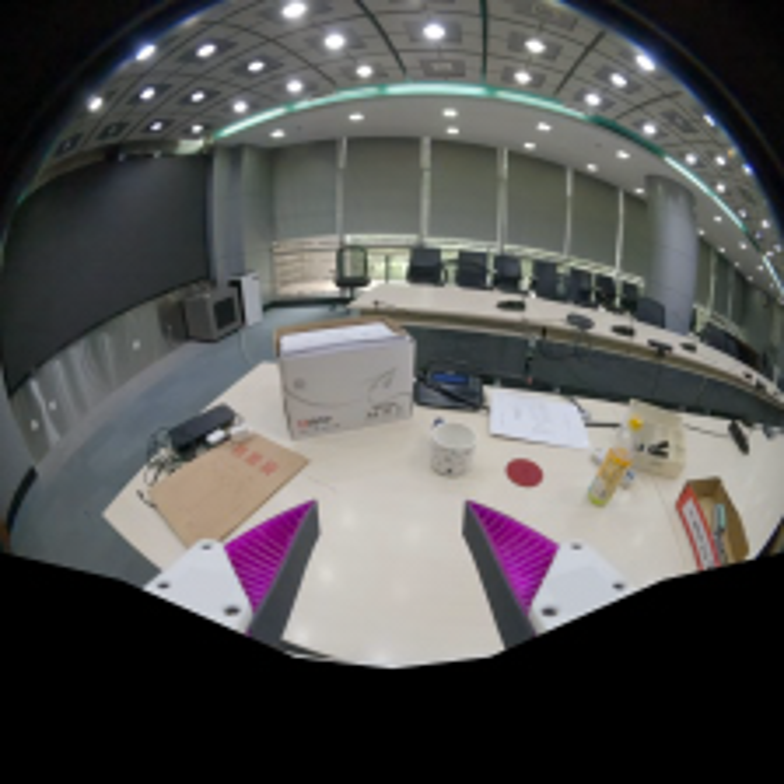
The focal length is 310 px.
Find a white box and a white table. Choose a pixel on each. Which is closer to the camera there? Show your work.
White box: pixel (344, 372), depth ≈ 68.0 cm
White table: pixel (386, 526), depth ≈ 51.2 cm
Compare the depths: 51.2 < 68.0
Closer: white table
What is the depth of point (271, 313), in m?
4.666
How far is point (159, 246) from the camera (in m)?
2.512
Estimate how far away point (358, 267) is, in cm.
492.6
